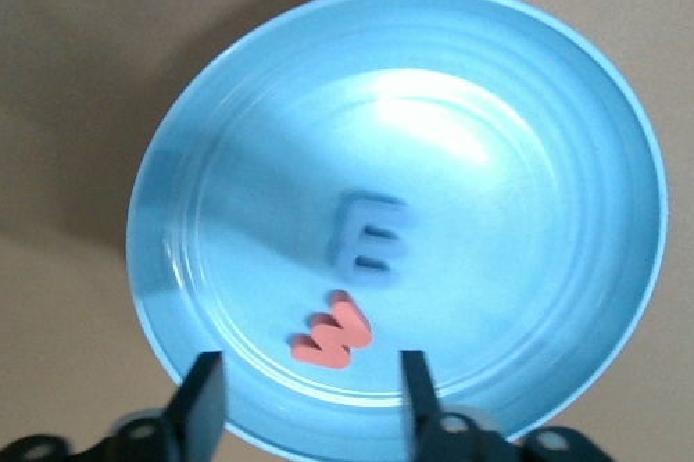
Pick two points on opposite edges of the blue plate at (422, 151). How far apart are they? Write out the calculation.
True size: about 19.3 cm
Edge pixels: (133, 296), (659, 151)
Size in the image = sqrt((659 - 133)^2 + (296 - 151)^2) = 546 px
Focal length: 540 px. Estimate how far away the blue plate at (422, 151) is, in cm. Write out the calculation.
Depth = focal length * true size / size in the image = 540 * 19.3 / 546 = 19.1 cm
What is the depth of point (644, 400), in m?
0.259
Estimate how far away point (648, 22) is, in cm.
19.8
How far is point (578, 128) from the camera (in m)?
0.201
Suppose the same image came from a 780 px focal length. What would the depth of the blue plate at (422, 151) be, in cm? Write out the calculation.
Depth = focal length * true size / size in the image = 780 * 19.3 / 546 = 27.6 cm
